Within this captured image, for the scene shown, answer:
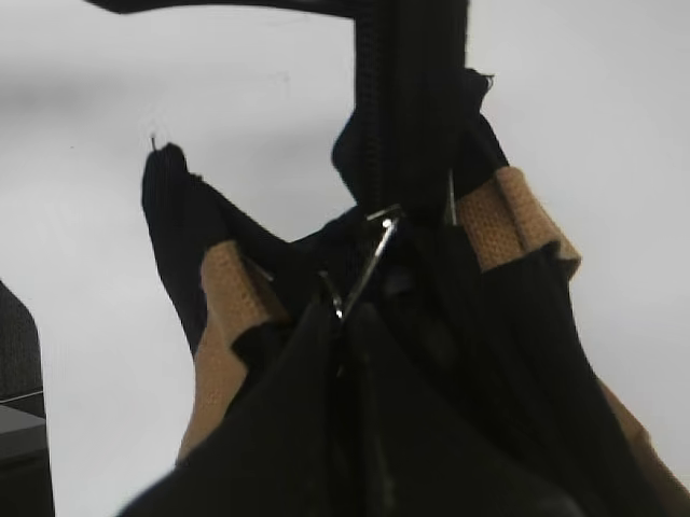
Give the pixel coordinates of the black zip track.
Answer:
(369, 282)

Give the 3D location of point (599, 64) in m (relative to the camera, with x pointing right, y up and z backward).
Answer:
(0.190, 0.132, -0.402)

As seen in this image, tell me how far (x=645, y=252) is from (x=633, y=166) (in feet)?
0.208

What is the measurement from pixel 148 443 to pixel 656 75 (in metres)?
0.434

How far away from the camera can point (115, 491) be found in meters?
0.310

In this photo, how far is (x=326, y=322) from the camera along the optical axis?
106mm

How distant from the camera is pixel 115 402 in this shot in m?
0.323

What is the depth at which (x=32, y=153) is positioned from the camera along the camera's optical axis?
0.354 meters

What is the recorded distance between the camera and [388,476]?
6.1 cm

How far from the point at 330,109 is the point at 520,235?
0.743 feet

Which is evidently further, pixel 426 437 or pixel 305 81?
pixel 305 81

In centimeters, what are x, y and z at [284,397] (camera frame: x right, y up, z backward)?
(-1.0, -2.4, -8.1)

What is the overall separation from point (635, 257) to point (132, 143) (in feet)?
1.133

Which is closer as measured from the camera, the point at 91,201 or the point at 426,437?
the point at 426,437

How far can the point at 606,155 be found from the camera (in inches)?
14.93

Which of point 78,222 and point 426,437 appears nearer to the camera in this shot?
point 426,437

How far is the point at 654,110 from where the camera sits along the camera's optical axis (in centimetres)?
38.9

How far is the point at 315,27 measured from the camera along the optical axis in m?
0.386
